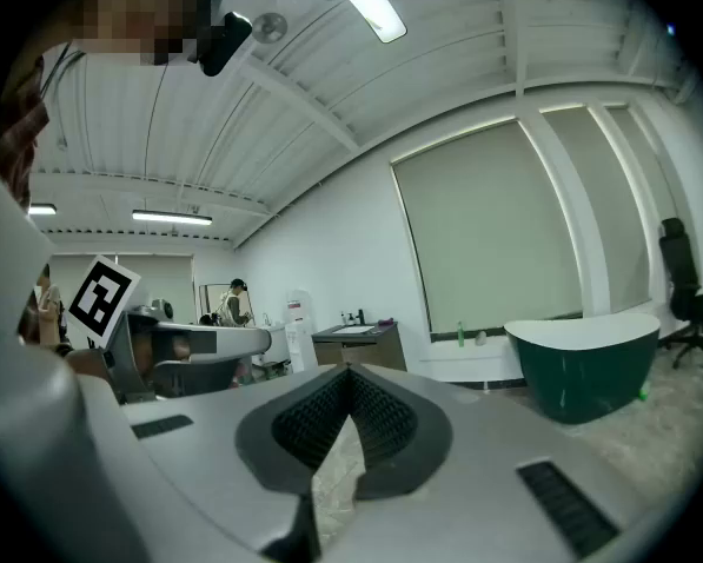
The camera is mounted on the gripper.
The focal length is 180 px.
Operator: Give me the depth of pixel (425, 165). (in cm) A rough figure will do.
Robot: 171 cm.
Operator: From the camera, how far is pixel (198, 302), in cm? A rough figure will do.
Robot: 324 cm.
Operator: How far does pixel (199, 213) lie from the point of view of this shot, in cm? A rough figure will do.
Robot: 252 cm.
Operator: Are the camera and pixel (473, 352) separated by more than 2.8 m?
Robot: No.
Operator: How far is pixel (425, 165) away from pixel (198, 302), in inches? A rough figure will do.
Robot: 192 in.
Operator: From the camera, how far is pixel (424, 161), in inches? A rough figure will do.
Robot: 68 in.
